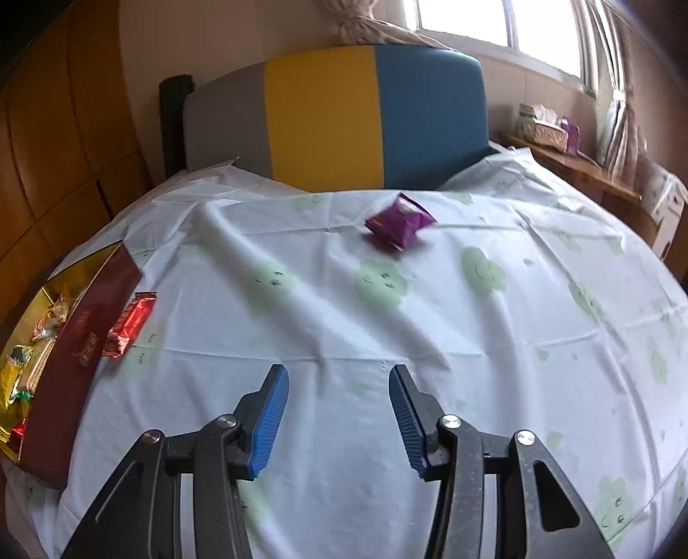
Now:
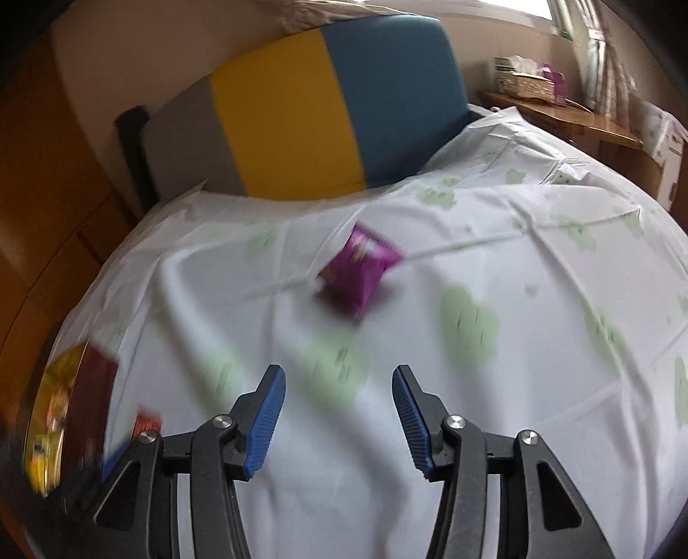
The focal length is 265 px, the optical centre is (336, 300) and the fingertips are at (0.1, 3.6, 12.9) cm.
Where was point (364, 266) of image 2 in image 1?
[406, 219]
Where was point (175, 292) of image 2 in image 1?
[220, 223]
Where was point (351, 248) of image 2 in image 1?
[399, 204]
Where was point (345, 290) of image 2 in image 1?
[389, 233]
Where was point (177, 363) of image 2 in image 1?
[220, 273]
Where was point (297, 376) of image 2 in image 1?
[348, 285]
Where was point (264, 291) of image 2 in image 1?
[314, 230]
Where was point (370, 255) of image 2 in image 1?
[414, 211]
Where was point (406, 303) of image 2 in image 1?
[435, 252]
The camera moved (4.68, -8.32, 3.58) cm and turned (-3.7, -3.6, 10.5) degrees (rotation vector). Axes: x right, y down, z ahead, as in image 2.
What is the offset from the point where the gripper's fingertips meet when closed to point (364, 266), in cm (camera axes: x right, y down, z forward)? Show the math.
Same point in image 1: (406, 219)
Lens distortion: too large to triangulate
Depth by eye ≈ 19.9 cm
Right of the camera = (x − centre x) × depth ÷ focal length = (364 − 336) × 19.9 ÷ 265 = 2.1 cm
Down from the camera = (y − centre y) × depth ÷ focal length = (266 − 300) × 19.9 ÷ 265 = -2.6 cm
From the fingertips = (right, down, depth) − fingertips = (2.1, -2.6, 19.9) − (0.1, 3.6, 12.9) = (2.0, -6.2, 7.0) cm
Would closing now pinch that exact spot? no
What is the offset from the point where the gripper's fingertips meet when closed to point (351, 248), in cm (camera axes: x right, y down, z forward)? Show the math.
Same point in image 1: (399, 204)
Lens distortion: too large to triangulate
Depth by eye ≈ 20.8 cm
Right of the camera = (x − centre x) × depth ÷ focal length = (351 − 336) × 20.8 ÷ 265 = 1.2 cm
Down from the camera = (y − centre y) × depth ÷ focal length = (248 − 300) × 20.8 ÷ 265 = -4.1 cm
From the fingertips = (right, down, depth) − fingertips = (1.2, -4.1, 20.8) − (0.1, 3.6, 12.9) = (1.1, -7.7, 7.9) cm
Would closing now pinch that exact spot? no
